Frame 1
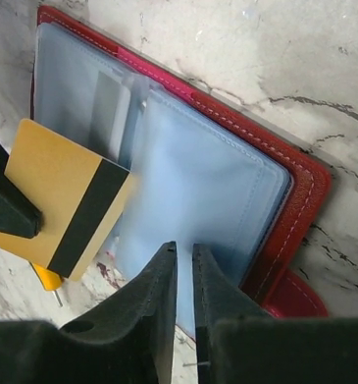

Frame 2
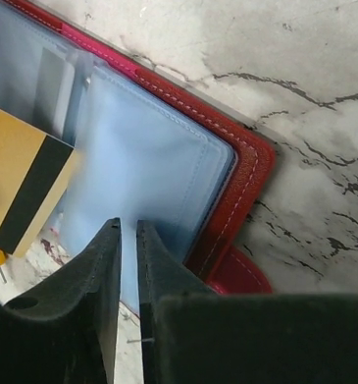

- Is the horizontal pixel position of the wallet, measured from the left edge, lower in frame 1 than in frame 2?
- no
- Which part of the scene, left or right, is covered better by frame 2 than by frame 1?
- right
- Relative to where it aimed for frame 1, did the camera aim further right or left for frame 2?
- right
